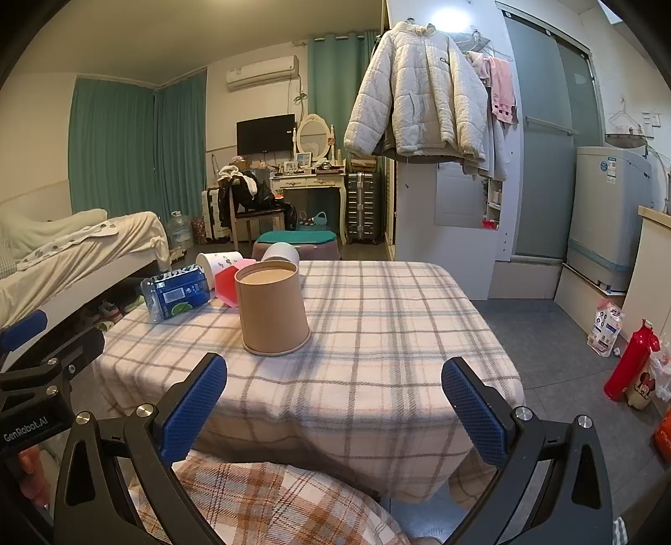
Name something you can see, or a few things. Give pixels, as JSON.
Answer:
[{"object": "red flask", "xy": [629, 360]}]

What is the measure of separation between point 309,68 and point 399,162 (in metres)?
2.185

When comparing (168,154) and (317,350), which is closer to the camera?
(317,350)

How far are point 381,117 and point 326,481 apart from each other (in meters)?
1.194

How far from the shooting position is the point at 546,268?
1275mm

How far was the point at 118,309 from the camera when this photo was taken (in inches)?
51.53

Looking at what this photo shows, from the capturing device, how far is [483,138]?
2.887 feet

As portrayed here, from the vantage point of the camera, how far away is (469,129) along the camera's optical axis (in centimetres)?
82.9

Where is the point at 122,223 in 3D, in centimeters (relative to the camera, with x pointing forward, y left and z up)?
(123.5, 139.1, 38.1)

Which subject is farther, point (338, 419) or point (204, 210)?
point (204, 210)

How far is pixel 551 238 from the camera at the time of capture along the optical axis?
47.37 inches

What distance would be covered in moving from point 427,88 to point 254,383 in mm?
1278

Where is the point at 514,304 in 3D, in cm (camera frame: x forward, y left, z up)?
(134.8, -113.0, -14.3)

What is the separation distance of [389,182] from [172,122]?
10.491ft

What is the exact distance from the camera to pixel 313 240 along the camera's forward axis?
36.58 inches

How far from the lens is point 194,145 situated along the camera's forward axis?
275.6cm

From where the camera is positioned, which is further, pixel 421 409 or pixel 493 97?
pixel 493 97

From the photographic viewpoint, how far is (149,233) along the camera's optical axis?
1443mm
